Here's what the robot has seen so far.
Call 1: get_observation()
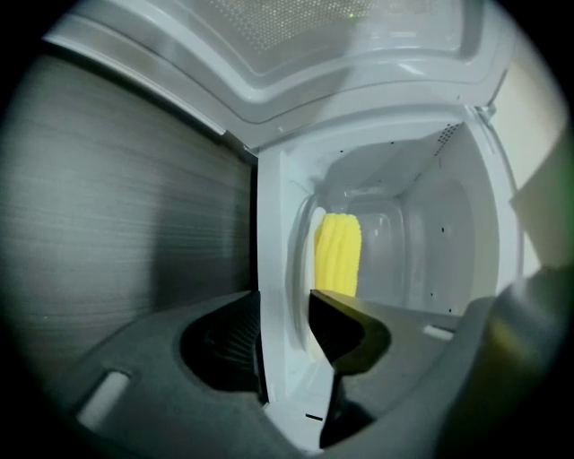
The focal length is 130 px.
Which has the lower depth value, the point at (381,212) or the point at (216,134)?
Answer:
point at (216,134)
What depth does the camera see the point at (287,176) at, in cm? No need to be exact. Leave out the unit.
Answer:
13
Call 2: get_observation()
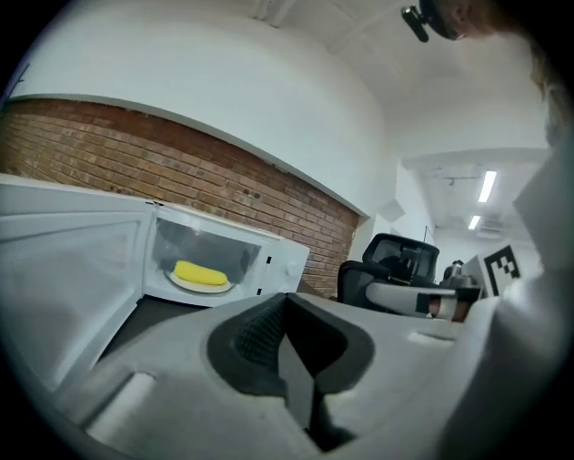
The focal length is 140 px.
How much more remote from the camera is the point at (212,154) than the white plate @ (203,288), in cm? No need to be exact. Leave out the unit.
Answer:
33
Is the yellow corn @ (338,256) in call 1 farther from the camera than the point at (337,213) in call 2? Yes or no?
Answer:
No
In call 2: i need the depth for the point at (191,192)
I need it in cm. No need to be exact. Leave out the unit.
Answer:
64
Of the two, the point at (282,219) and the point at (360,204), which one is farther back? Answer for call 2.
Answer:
point at (360,204)
